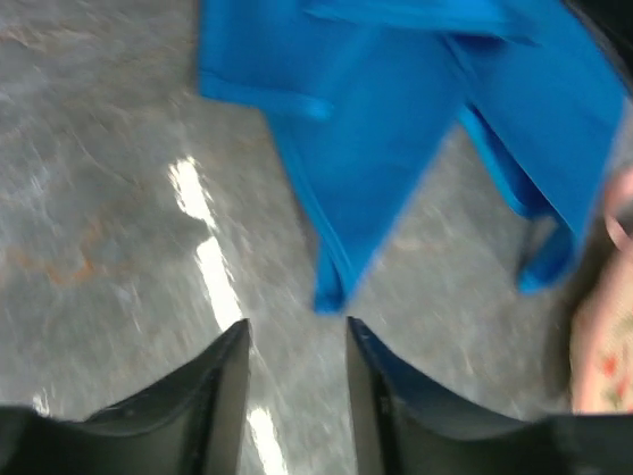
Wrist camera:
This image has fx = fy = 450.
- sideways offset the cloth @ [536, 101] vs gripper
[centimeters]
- 14.0 cm right
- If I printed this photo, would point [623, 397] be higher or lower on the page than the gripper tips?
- lower
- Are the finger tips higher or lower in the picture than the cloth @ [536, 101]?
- lower
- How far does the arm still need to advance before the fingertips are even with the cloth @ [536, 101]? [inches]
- 6.4 in
